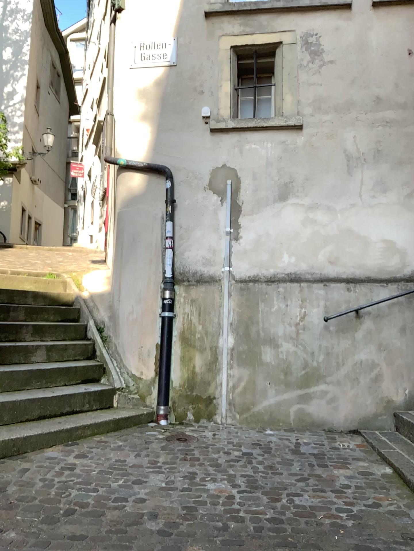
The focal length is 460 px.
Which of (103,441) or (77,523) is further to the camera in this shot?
(103,441)

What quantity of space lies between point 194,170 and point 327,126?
1.37 meters

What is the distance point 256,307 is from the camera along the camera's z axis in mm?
4277

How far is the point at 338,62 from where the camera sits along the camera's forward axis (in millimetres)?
4566

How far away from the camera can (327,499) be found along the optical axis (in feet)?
8.33

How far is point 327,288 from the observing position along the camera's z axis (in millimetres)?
4246

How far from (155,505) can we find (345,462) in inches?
53.8

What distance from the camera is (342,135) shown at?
450 centimetres

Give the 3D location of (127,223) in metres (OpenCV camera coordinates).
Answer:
(-0.82, -0.51, 4.71)

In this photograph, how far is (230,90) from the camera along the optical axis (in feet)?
15.4

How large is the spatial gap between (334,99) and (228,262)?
1.92 m

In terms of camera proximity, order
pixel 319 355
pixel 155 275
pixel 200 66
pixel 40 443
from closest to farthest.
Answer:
1. pixel 40 443
2. pixel 319 355
3. pixel 155 275
4. pixel 200 66

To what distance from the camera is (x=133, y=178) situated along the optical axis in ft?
15.7

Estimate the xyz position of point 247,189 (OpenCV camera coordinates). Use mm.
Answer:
(393, -830, 4543)

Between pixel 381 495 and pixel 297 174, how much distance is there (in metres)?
2.93

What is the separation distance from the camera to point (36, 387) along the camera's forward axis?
3.94 meters

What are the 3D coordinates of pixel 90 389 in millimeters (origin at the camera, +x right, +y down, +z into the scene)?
(-1023, 1010, 4039)

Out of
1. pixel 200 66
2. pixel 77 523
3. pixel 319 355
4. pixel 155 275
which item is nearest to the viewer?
pixel 77 523

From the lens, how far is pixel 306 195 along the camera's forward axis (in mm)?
4473

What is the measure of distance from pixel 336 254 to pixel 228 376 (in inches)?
59.5

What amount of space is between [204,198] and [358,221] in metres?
1.48

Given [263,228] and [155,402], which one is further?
[263,228]

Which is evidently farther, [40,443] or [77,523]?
[40,443]
